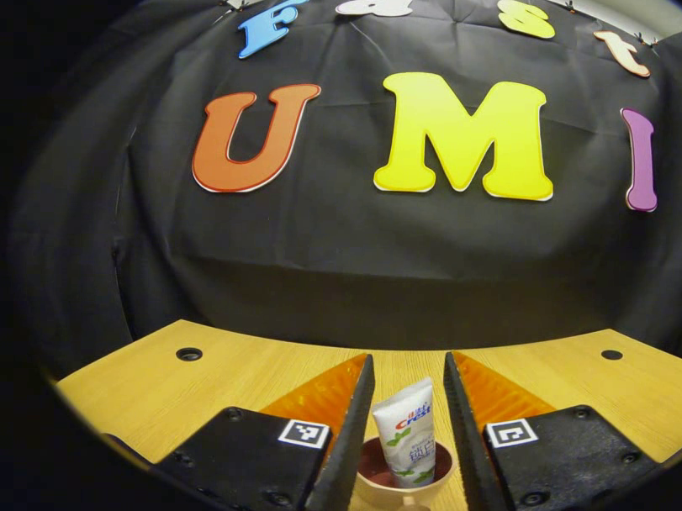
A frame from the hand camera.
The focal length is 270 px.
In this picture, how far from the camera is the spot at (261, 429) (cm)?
6.8

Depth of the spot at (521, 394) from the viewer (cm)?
7.8

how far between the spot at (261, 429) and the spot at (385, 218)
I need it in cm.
41.7

